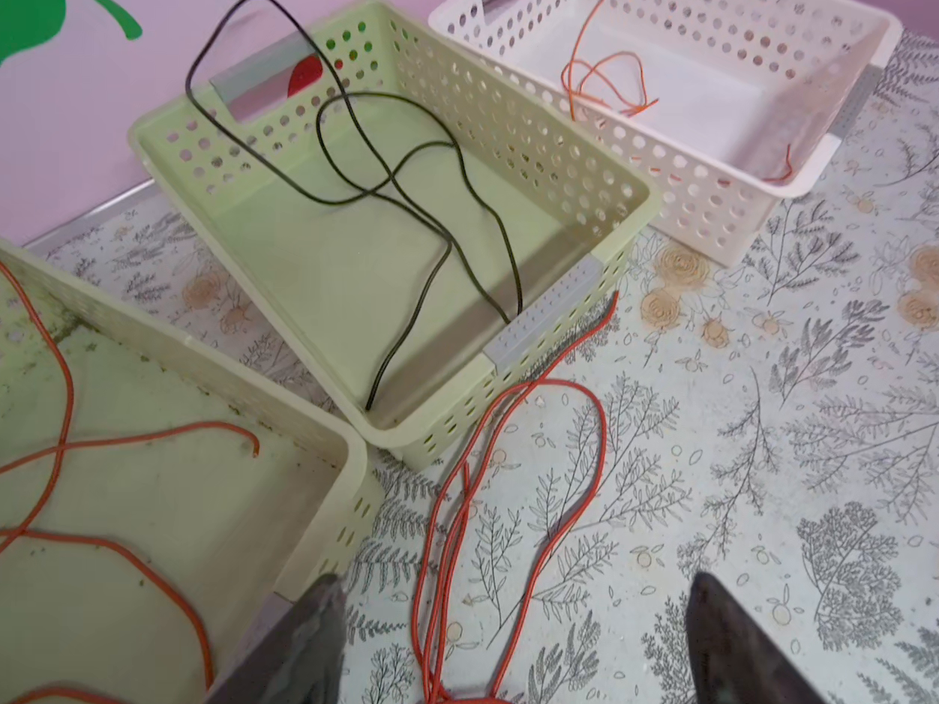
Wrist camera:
Which way, and how far, should the hand shift sideways to be centered on the green basket at pixel (331, 268)? A rough figure will do. Tell me briefly.

Best guess: 133mm left.

Robot self-check: advance 500mm in gripper direction; still short of the green basket at pixel (331, 268)? Write 1 for yes and 0 for no.

0

